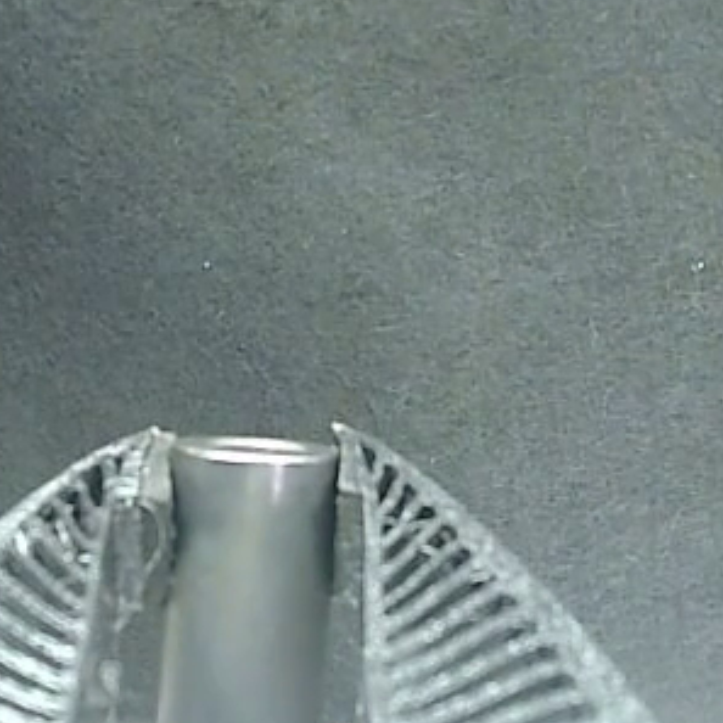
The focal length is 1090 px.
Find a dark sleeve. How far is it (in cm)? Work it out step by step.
Position in the image: (244, 617)
Endpoints: (166, 611), (327, 621)
Span in the image = sqrt((327 - 166)**2 + (621 - 611)**2) = 161 px
Physical span ~ 1.8 cm
Distance = focal length * physical span / span in the image = 1090 * 1.8 / 161 = 12.2 cm
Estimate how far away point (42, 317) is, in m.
0.246
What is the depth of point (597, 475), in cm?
23.9
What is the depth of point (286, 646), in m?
0.122
